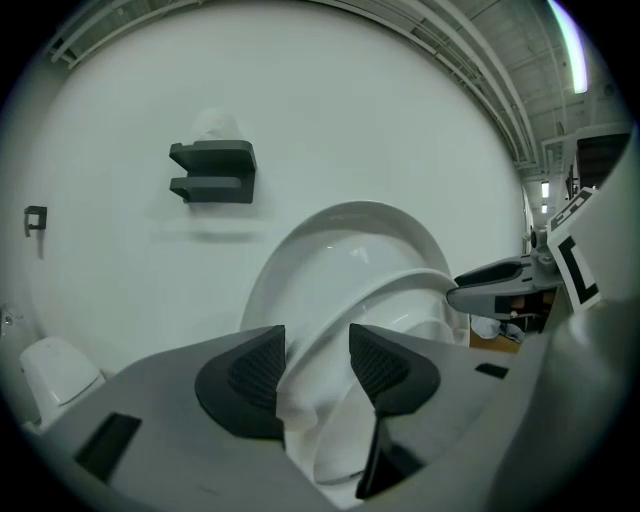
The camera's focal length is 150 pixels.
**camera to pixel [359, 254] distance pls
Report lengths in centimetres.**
20 centimetres

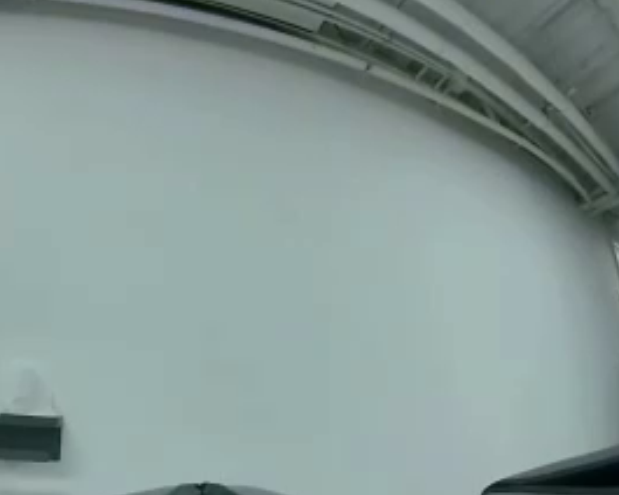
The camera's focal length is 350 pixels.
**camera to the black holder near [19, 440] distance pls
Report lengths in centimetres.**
45 centimetres

